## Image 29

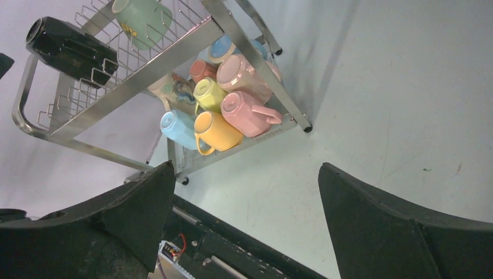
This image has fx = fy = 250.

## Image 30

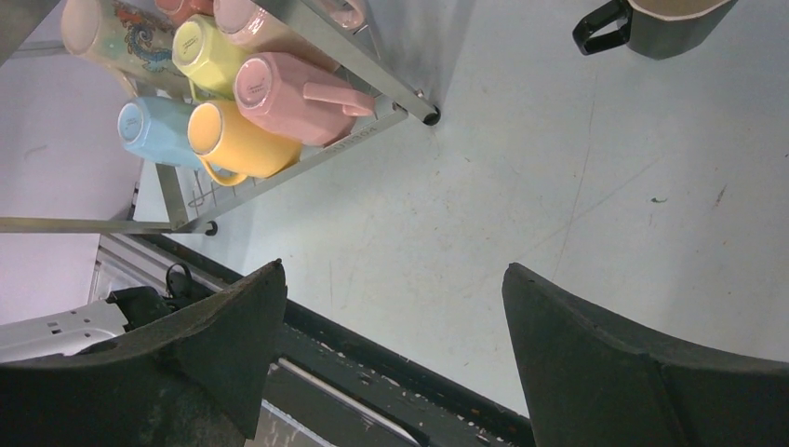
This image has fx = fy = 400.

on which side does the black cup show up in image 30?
Right
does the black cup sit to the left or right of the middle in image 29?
Left
